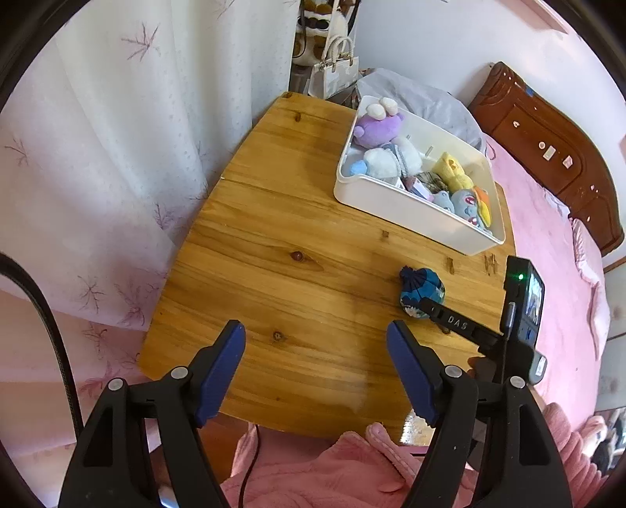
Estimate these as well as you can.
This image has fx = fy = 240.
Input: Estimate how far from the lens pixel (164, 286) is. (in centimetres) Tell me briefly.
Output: Pixel (164, 286) is at a depth of 26.7 centimetres.
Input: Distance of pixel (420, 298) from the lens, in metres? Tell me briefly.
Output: The range from the camera to pixel (420, 298) is 0.273 metres.
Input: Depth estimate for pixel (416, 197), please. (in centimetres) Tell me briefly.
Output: The distance from the camera to pixel (416, 197) is 27.8 centimetres.
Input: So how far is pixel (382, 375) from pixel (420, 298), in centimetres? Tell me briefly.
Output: Between pixel (382, 375) and pixel (420, 298), the distance is 10.7 centimetres.
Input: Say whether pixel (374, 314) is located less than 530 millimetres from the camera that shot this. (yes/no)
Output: yes
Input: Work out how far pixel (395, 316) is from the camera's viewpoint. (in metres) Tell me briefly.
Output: From where the picture was taken, pixel (395, 316) is about 0.300 metres away.
